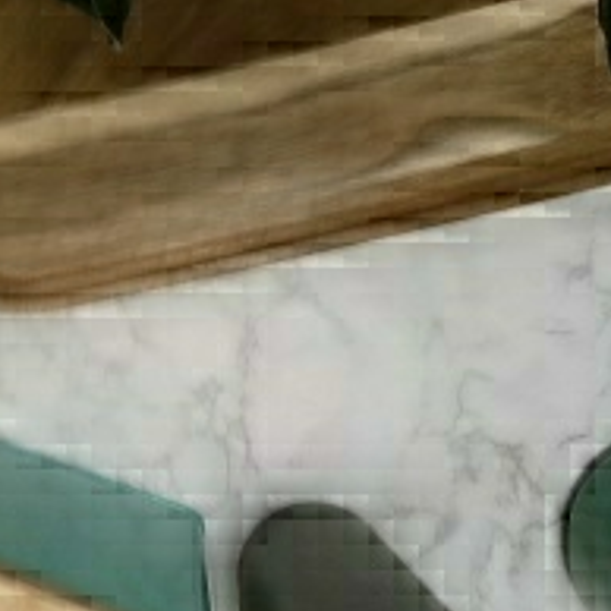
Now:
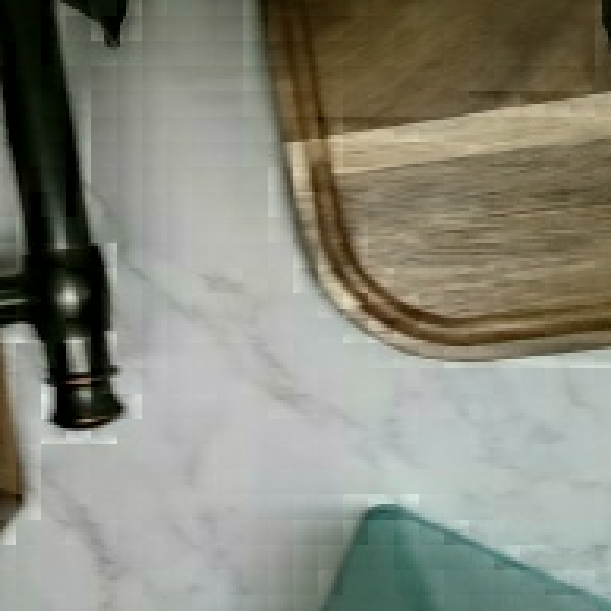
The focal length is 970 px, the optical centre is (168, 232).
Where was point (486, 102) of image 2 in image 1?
[36, 102]
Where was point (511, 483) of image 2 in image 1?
[94, 413]
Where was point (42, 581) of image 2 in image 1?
out of view
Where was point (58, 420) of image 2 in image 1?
out of view
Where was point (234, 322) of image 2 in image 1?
out of view
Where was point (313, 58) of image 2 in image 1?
out of view
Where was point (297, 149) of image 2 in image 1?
out of view
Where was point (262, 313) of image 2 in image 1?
out of view
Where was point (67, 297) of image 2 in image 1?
out of view
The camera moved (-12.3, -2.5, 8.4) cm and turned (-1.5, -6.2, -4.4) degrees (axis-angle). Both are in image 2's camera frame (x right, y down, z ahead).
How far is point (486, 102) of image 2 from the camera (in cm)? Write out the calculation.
Same point in image 1: (36, 102)
Lens distortion: small
With the camera's turn undone = (36, 102) rotated by (1.5, 6.2, 4.4) degrees = (153, 72)
Shift in x = 153 − 486 = -333 px
Pixels from centre = 153 − 168 = -15 px
Depth = (focal length × move right − pixels from centre × move ahead) / shift = (970 × (-12.3) − (-15) × 8.4) / (-333) = (-11931 − (-126)) / (-333) = -11805 / (-333) = 35.5 cm
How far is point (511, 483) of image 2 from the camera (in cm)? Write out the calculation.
Same point in image 1: (94, 413)
Lens distortion: small
With the camera's turn undone = (94, 413) rotated by (1.5, 6.2, 4.4) degrees = (187, 384)
Shift in x = 187 − 511 = -324 px
Pixels from centre = 187 − 168 = 19 px
Depth = (focal length × move right − pixels from centre × move ahead) / shift = (970 × (-12.3) − 19 × 8.4) / (-324) = (-11931 − 159.6) / (-324) = -12090.6 / (-324) = 37.3 cm
